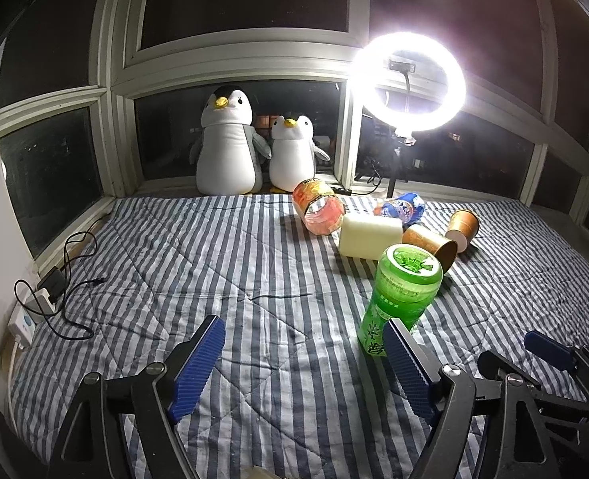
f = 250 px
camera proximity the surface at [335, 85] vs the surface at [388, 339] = the surface at [388, 339]
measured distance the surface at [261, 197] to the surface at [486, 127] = 838mm
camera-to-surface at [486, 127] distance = 622mm
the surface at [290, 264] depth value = 390mm
